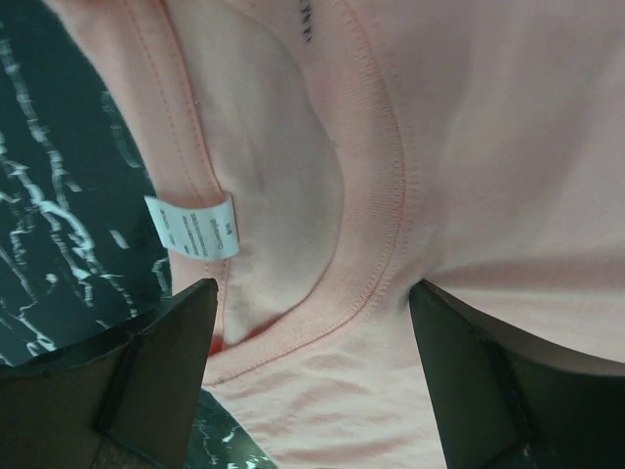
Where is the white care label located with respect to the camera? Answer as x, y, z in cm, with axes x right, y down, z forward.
-4.4, -0.2, 14.5
